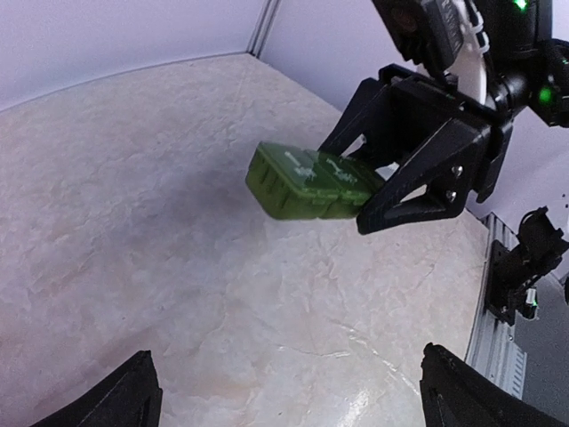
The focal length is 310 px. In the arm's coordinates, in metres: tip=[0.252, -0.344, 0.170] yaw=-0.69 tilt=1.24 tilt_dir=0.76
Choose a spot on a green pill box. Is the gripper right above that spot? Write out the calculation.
Green pill box: at (297, 184)
Spot straight below the gripper: (216, 417)
Gap right in the image ≈ -0.002 m
Gap up in the image ≈ 0.070 m
Image right, in the arm's axes = (cos(yaw), sin(yaw)) = (cos(-0.69), sin(-0.69)) = (0.771, -0.637)
Image up, in the arm's axes = (-sin(yaw), cos(yaw)) = (0.637, 0.771)
Move = gap right · image right + gap up · image up = -0.002 · (0.771, -0.637) + 0.070 · (0.637, 0.771) = (0.043, 0.055) m
Goal = tip + move = (0.252, -0.344) + (0.043, 0.055) = (0.295, -0.289) m
Distance to move = √(0.043² + 0.055²) = 0.070 m
Lined up (within 0.02 m)? 0.070 ≥ 0.02, so no
